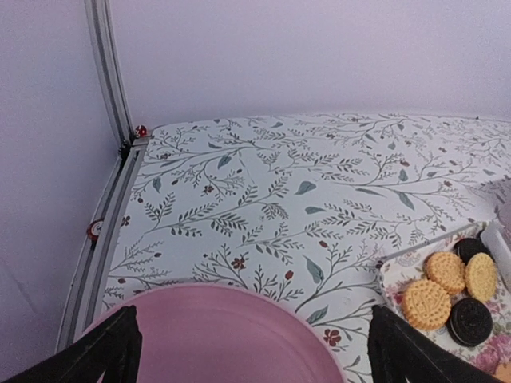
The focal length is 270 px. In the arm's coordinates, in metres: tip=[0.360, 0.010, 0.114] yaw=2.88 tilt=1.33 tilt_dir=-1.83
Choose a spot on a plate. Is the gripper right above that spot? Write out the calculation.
Plate: at (224, 335)
Where the gripper would land: (256, 377)
Offset right in the picture ≈ -0.024 m
Offset up in the picture ≈ 0.032 m
Picture right, in the arm's axes = (cos(yaw), sin(yaw)) = (cos(2.88), sin(2.88)) = (-0.966, 0.259)
Picture up, in the arm's axes = (-sin(yaw), cos(yaw)) = (-0.259, -0.966)
Move = offset right * picture right + offset up * picture up = -0.024 * (-0.966, 0.259) + 0.032 * (-0.259, -0.966) = (0.015, -0.037) m
New position = tip + move = (0.360, 0.010) + (0.015, -0.037) = (0.375, -0.027) m
Distance to move = sqrt(0.015^2 + (-0.037)^2) = 0.040 m
Lined up (within 0.02 m)? 0.040 >= 0.02, so no
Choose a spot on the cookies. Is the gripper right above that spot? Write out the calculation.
Cookies: at (446, 286)
Where the gripper would land: (256, 377)
Offset right in the picture ≈ 0.174 m
Offset up in the picture ≈ 0.054 m
Picture right, in the arm's axes = (cos(yaw), sin(yaw)) = (cos(2.88), sin(2.88)) = (-0.966, 0.259)
Picture up, in the arm's axes = (-sin(yaw), cos(yaw)) = (-0.259, -0.966)
Move = offset right * picture right + offset up * picture up = 0.174 * (-0.966, 0.259) + 0.054 * (-0.259, -0.966) = (-0.182, -0.007) m
New position = tip + move = (0.360, 0.010) + (-0.182, -0.007) = (0.178, 0.003) m
Distance to move = sqrt((-0.182)^2 + (-0.007)^2) = 0.182 m
Lined up (within 0.02 m)? 0.182 >= 0.02, so no
